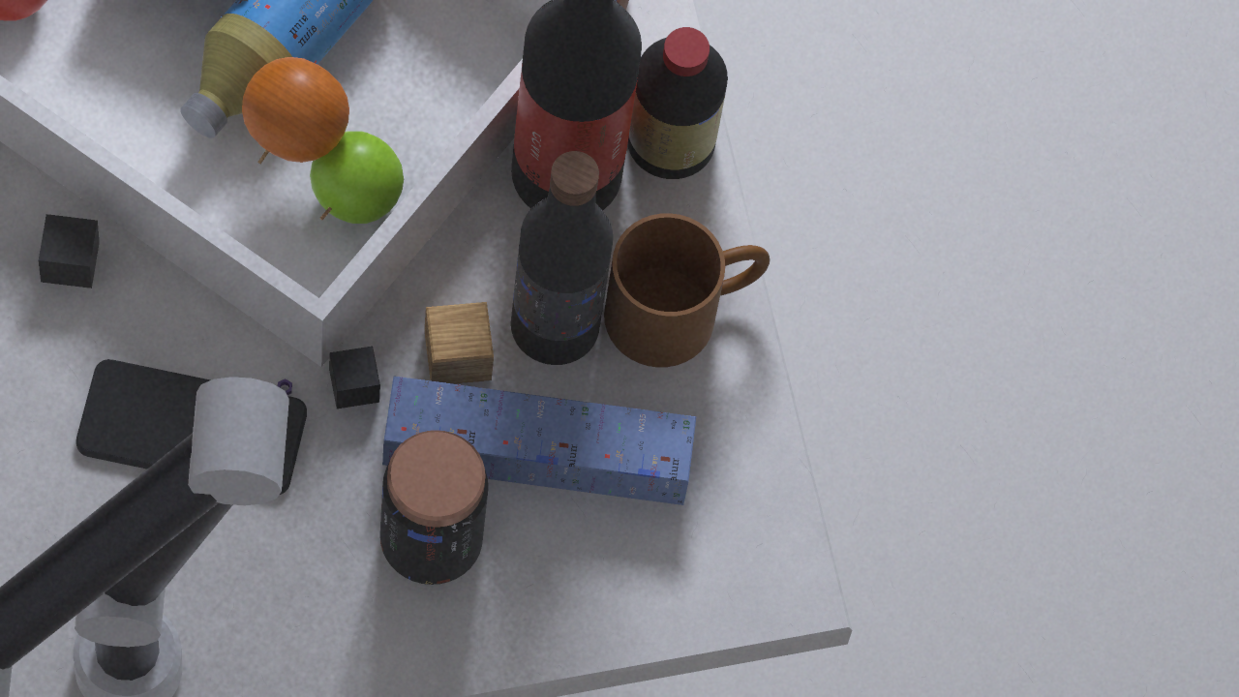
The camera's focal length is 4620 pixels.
(1) Estimate the distance that separates the spot at pixel (324, 161) and the spot at pixel (40, 75). (in meters) Answer in JSON.
Solution: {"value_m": 0.22}
(2) Range to the spot at pixel (100, 392), in meters? Answer in JSON.
Solution: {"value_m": 3.05}
(3) dist the bottle at pixel (258, 45) to the spot at pixel (393, 221), in meters? Answer in JSON.
Solution: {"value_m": 0.16}
(4) Depth estimate for the bottle at pixel (258, 45), please. (in meters) Answer in JSON.
Solution: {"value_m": 3.09}
(5) Along the viewing direction, how far away is the mug at pixel (671, 287), in meters? Answer in JSON.
Solution: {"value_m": 3.12}
(6) Does the gap between the lens and the block at pixel (459, 343) exceed 5 meters? Answer in JSON.
Solution: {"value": false}
(7) am i right that the spot at pixel (146, 510) is further from camera than the spot at pixel (324, 161)
Answer in JSON.
Solution: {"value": false}
(8) How far is the mug at pixel (671, 287) located from the block at pixel (459, 343), in meters? Answer in JSON.
Solution: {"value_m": 0.16}
